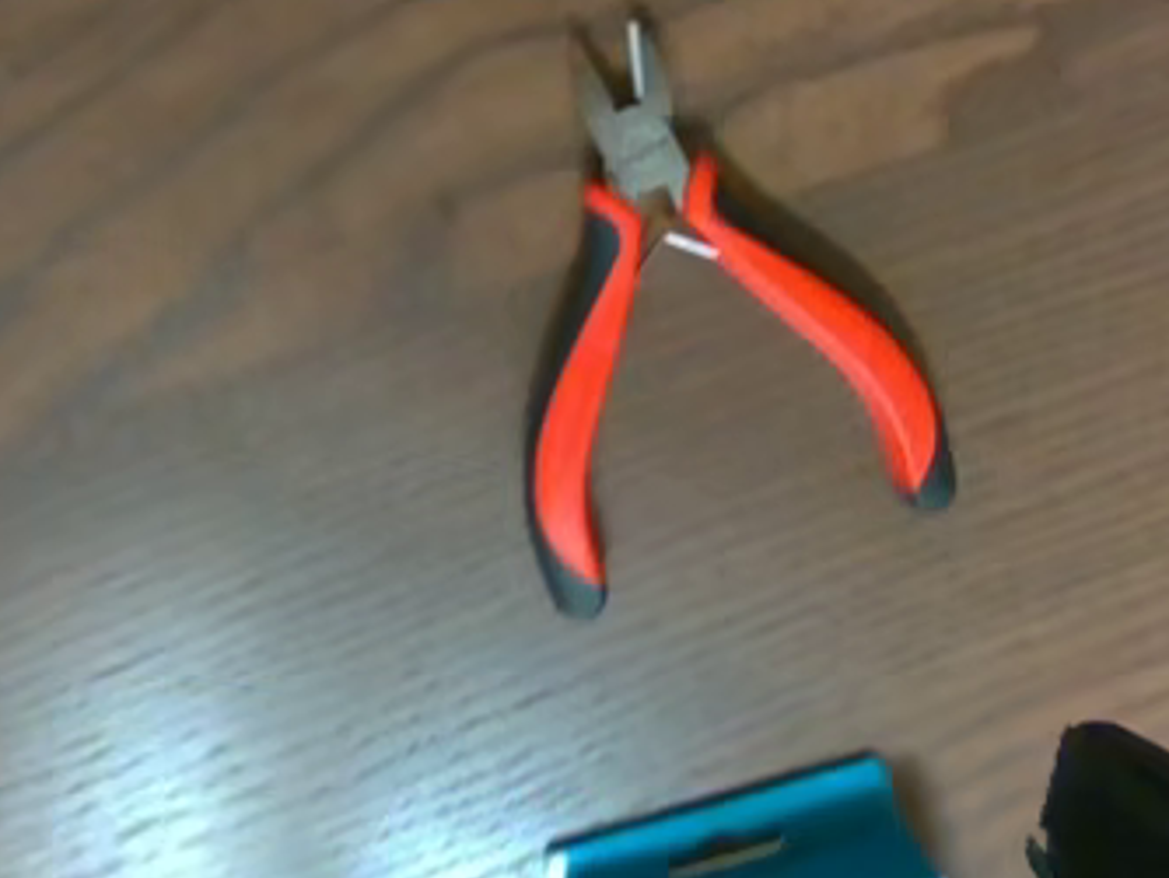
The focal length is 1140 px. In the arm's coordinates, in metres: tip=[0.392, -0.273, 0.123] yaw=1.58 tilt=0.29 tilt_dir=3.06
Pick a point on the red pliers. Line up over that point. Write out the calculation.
Red pliers: at (652, 176)
Where the gripper would land: (474, 488)
Gap right in the picture ≈ 0.033 m
Gap up in the picture ≈ 0.060 m
Picture right, in the arm's axes = (cos(yaw), sin(yaw)) = (cos(1.58), sin(1.58)) = (-0.009, 1.000)
Picture up, in the arm's axes = (-sin(yaw), cos(yaw)) = (-1.000, -0.009)
Move = gap right * picture right + gap up * picture up = 0.033 * (-0.009, 1.000) + 0.060 * (-1.000, -0.009) = (-0.060, 0.032) m
New position = tip + move = (0.392, -0.273) + (-0.060, 0.032) = (0.332, -0.241) m
Distance to move = sqrt((-0.060)^2 + 0.032^2) = 0.068 m
Lined up already (within 0.02 m)? 0.068 >= 0.02, so no
